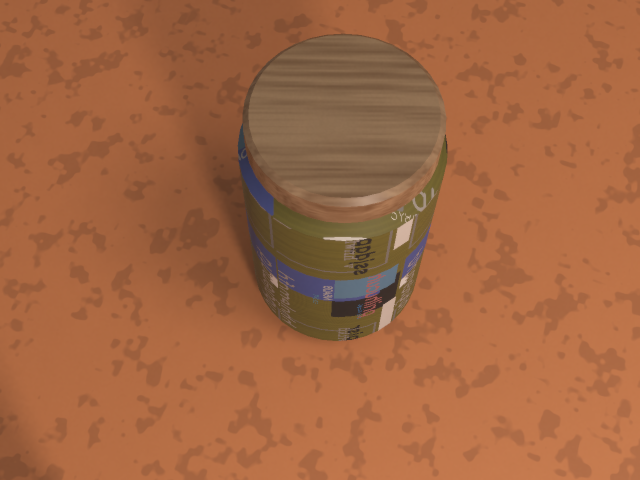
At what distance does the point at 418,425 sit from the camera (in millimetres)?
371

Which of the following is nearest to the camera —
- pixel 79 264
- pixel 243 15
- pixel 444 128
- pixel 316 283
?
pixel 444 128

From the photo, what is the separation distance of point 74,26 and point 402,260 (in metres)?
0.229

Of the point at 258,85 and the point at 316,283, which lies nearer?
the point at 258,85

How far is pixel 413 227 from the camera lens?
0.994 ft

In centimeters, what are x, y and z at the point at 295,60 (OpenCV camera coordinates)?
(-0.8, -5.8, 29.6)

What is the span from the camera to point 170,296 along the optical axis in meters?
0.394

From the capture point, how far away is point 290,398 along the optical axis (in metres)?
0.375

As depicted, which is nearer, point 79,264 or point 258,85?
point 258,85

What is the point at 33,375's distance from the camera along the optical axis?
0.379 metres

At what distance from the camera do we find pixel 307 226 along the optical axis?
0.954ft

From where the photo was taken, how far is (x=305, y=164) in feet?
0.918

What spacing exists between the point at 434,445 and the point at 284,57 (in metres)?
0.168

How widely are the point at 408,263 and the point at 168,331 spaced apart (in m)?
0.114

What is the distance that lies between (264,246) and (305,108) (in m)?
0.059

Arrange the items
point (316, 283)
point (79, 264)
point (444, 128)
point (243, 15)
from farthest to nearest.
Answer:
point (243, 15)
point (79, 264)
point (316, 283)
point (444, 128)

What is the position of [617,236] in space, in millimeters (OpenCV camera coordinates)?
(132, -2, 408)

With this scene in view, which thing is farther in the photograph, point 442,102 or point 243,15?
point 243,15

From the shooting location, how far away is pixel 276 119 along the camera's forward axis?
28.6 centimetres

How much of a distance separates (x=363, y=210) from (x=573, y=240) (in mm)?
162

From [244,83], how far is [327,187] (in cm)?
17.9

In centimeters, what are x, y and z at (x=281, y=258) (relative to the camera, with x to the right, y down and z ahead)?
(-1.3, 0.6, 32.1)

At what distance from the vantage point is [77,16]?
1.500 ft
